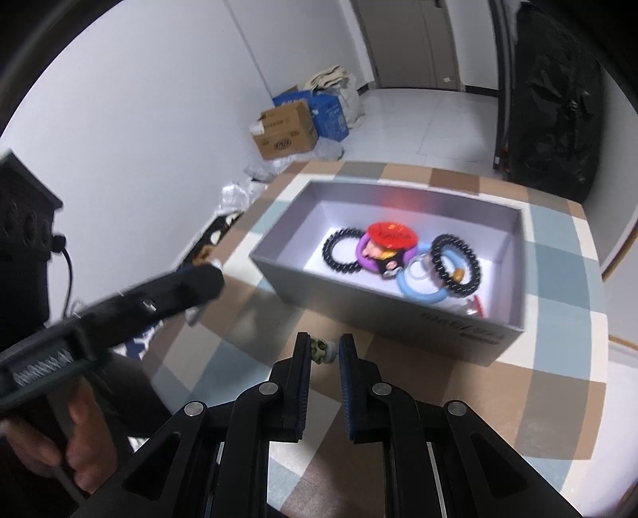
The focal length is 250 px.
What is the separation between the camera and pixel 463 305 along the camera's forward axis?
0.538 feet

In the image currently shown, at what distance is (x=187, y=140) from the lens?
2.592ft

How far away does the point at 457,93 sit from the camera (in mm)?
1475

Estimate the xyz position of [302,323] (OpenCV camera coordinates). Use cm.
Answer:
(-2.0, 3.8, 20.1)

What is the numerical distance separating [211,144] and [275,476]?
1.158 metres

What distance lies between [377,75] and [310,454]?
269.2 cm

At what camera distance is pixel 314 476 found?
4.91 inches

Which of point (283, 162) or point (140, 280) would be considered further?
point (283, 162)

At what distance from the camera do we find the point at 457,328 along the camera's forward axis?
0.115 meters

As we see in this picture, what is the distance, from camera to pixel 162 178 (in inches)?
29.93

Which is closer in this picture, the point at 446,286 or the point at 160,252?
the point at 446,286

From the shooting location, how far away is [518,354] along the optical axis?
13.0 cm

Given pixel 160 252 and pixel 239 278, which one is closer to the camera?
pixel 239 278

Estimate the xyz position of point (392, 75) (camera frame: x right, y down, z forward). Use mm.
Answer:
(636, -1927, 1704)

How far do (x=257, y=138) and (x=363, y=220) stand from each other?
3.386 feet

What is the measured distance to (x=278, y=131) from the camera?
0.957m

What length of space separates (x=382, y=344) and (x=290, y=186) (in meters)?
0.256

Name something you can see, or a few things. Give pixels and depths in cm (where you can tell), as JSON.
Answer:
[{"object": "purple ring", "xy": [365, 255]}, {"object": "red badge", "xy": [393, 233], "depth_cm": 18.9}, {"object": "small greenish charm", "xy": [319, 351], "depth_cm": 11.9}, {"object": "blue ring", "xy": [414, 285]}, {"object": "grey open box", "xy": [514, 255], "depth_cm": 13.2}]
